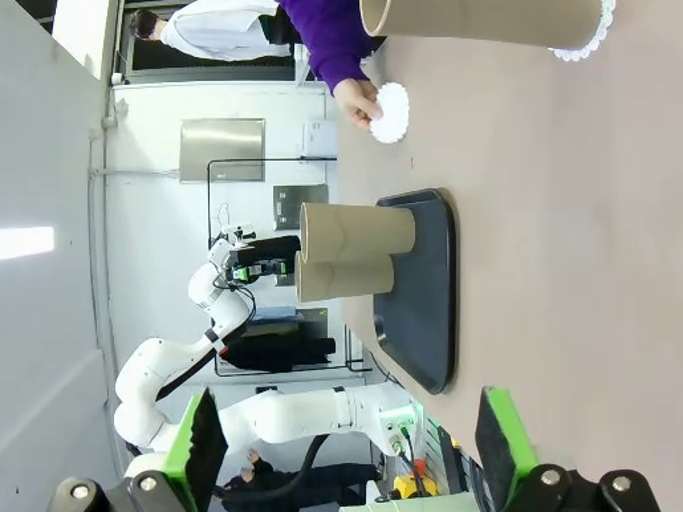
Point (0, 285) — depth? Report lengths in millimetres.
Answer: ~2331 mm
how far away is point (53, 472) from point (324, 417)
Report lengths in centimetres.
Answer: ~276.3 cm
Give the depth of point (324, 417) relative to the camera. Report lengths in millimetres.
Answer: ~1050 mm
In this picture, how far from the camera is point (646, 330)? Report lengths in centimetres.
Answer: ~26.0 cm
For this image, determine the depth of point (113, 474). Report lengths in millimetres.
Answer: ~3784 mm
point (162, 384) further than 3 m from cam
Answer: No
